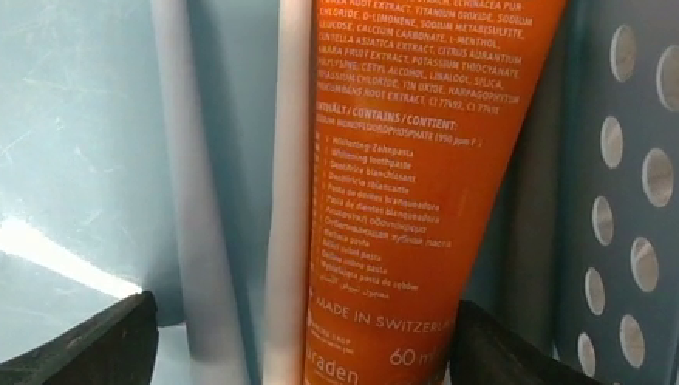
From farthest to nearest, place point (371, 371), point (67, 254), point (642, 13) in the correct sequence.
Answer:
point (67, 254) → point (371, 371) → point (642, 13)

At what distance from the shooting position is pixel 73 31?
12.8 centimetres

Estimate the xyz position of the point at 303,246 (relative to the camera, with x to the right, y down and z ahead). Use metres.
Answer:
(-0.007, 0.011, 0.130)

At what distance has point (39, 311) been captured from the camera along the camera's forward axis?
15.3 centimetres

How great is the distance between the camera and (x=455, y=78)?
110mm

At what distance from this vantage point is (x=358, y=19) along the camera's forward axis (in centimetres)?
10.9

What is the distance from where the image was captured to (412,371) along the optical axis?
0.416ft

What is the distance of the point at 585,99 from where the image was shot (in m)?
0.121

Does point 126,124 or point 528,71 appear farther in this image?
point 126,124

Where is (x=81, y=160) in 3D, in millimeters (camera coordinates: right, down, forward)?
(-54, -7, 138)

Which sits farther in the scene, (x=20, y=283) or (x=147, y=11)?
(x=20, y=283)

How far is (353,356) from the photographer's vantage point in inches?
4.97

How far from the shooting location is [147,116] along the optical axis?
0.135 metres

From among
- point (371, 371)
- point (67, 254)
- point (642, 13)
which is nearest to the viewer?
point (642, 13)

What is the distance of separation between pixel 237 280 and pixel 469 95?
0.222ft

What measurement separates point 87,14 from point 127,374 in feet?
0.226

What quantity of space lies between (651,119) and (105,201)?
10.5 centimetres

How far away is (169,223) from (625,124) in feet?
0.299

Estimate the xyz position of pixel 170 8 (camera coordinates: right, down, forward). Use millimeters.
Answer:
(-31, -34, 125)

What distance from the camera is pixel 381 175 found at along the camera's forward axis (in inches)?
4.52

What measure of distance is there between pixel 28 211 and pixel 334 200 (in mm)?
71

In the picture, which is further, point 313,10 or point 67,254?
point 67,254

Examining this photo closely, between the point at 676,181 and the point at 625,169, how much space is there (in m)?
0.013
